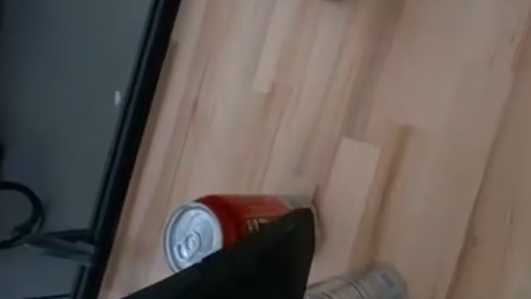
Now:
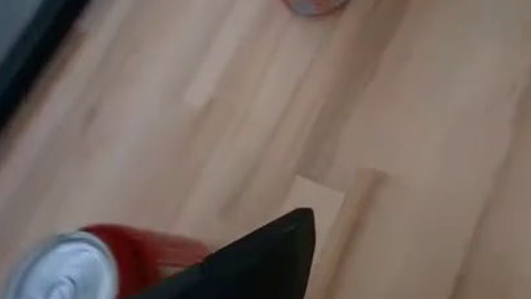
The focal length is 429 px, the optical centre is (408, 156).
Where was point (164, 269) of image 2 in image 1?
[251, 222]
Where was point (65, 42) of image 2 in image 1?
[165, 54]
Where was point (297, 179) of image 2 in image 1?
[343, 139]
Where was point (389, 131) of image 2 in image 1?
[410, 91]
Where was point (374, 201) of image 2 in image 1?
[404, 151]
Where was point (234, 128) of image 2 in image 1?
[292, 105]
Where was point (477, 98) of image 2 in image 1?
[481, 51]
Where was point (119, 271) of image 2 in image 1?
[221, 227]
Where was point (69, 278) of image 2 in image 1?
[195, 232]
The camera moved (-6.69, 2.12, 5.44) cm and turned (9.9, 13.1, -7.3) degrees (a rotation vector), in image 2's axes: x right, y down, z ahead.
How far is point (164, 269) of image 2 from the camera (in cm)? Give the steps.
Match in image 1: (251, 222)
Lens distortion: small
With the camera's turn undone = (251, 222) rotated by (-9.9, -13.1, 7.3) degrees = (103, 283)
Shift in x = 103 - 164 = -61 px
Pixels from centre = 103 - 408 = -305 px
Depth = (focal length * move right - pixels from centre * move ahead) / shift = (429 * (-6.69) - (-305) * 5.44) / (-61) = (-2870.01 - (-1659.2)) / (-61) = -1210.81 / (-61) = 19.8 cm
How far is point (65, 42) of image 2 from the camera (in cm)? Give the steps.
Match in image 1: (165, 54)
Lens distortion: too large to triangulate
Estimated depth ≈ 36.7 cm
